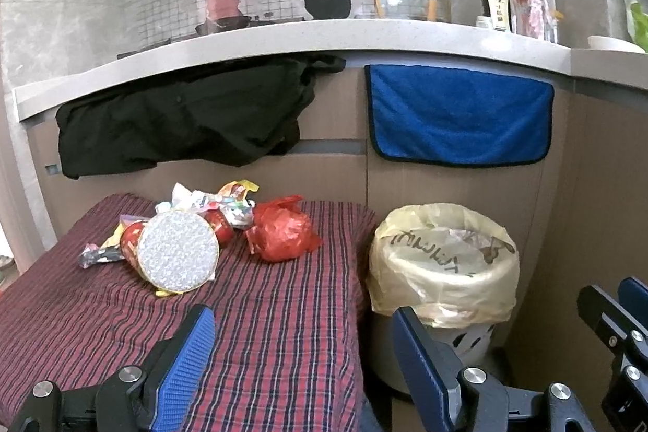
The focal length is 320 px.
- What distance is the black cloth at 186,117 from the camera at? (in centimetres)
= 52.6
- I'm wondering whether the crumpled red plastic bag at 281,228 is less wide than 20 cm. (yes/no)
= Yes
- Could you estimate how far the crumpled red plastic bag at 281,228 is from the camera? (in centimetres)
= 41.4
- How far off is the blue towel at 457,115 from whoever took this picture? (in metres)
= 0.463
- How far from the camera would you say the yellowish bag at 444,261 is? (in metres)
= 0.391
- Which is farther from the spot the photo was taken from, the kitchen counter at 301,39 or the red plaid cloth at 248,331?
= kitchen counter
